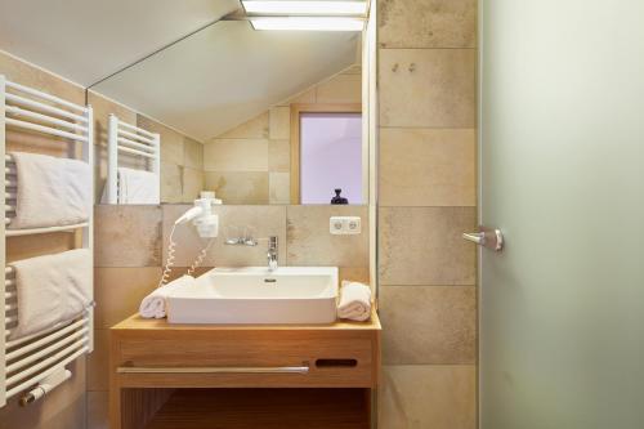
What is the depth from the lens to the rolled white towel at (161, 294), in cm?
125.6
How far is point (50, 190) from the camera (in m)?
1.276
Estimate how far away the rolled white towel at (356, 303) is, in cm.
122.1
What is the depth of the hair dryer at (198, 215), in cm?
157.1
